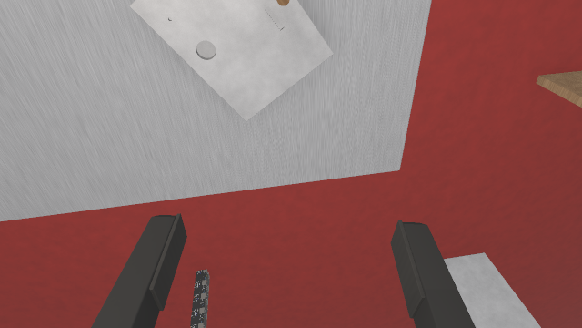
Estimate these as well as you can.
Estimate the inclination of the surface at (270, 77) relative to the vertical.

90 deg

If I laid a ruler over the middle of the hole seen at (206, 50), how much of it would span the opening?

3cm

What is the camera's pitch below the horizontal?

53 deg

